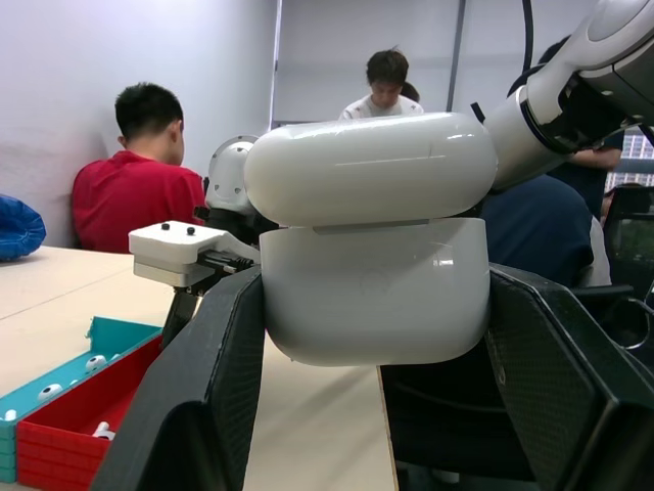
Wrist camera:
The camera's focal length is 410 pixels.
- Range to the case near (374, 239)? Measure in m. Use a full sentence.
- The estimated depth of the case near (374, 239) from the camera is 0.087 meters.
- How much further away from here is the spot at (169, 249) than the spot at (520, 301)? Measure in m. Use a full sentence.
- Depth-wise, the spot at (169, 249) exceeds the spot at (520, 301) by 0.173 meters.
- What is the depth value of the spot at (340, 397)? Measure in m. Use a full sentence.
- The spot at (340, 397) has a depth from the camera of 0.346 meters.
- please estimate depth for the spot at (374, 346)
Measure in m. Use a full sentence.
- The depth of the spot at (374, 346) is 0.087 meters.
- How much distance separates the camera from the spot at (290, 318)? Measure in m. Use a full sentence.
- In this image, the depth of the spot at (290, 318) is roughly 0.089 meters.
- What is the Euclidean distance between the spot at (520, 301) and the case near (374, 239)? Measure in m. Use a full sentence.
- The distance of the spot at (520, 301) from the case near (374, 239) is about 0.031 meters.
